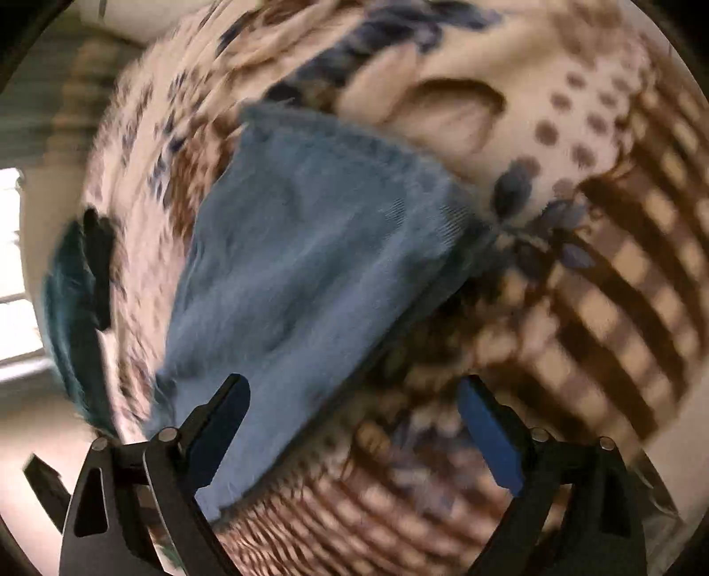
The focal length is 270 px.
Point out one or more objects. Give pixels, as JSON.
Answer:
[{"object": "pants", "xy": [301, 275]}]

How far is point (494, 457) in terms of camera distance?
0.07 meters

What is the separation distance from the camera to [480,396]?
86 mm

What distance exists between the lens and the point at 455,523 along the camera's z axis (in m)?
0.11
